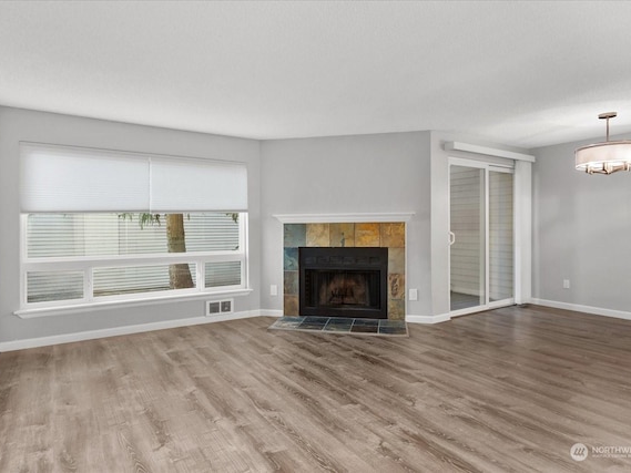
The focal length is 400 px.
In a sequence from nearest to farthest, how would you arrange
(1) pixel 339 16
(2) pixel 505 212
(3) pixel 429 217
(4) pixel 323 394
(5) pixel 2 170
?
(1) pixel 339 16 < (4) pixel 323 394 < (5) pixel 2 170 < (3) pixel 429 217 < (2) pixel 505 212

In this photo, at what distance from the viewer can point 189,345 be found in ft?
13.0

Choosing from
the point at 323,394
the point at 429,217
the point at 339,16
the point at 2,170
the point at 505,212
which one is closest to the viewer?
the point at 339,16

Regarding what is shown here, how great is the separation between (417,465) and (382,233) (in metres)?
3.21

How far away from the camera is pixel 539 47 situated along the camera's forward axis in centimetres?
260

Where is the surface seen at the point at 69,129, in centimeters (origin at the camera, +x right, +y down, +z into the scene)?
(-249, -109, 395)

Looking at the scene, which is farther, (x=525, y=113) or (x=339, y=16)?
(x=525, y=113)

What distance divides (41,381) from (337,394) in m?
2.28

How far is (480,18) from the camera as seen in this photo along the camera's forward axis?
2228 mm

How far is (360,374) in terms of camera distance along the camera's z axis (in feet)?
10.5

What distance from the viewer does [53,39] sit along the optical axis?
93.6 inches

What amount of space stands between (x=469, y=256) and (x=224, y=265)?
10.6ft

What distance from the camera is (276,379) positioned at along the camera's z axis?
3.10 meters

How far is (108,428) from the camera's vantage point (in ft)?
7.67

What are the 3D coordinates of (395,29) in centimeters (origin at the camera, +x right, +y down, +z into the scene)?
(46, -121, 234)

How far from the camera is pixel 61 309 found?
12.9 ft

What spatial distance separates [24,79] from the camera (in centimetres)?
299

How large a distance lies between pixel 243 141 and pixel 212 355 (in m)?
2.71

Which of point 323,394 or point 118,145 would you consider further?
point 118,145

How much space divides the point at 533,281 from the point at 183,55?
5.75 meters

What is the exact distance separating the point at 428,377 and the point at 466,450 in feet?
3.38

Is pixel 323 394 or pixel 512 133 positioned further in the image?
pixel 512 133

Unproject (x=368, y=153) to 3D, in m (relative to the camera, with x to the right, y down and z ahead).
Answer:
(0.66, -1.04, 4.99)
